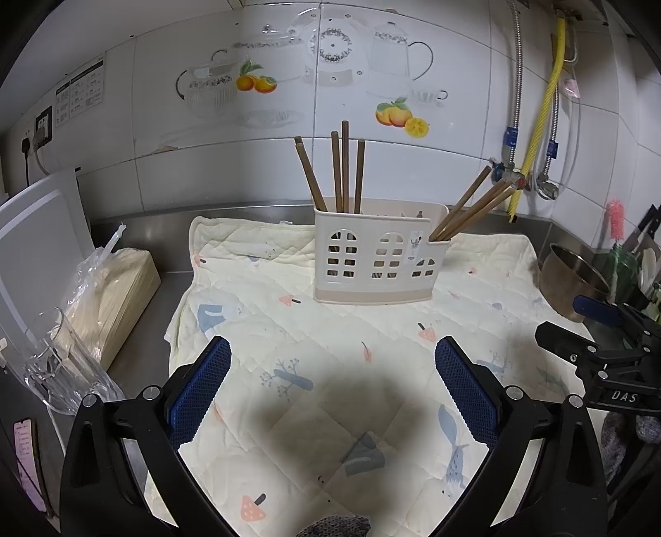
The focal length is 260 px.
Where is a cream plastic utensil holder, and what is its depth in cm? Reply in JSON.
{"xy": [368, 258], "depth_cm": 33.7}
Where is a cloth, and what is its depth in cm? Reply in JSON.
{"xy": [334, 412], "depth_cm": 23.1}
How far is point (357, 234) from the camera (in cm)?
31.7
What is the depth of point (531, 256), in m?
0.50
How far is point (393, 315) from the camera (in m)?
0.36
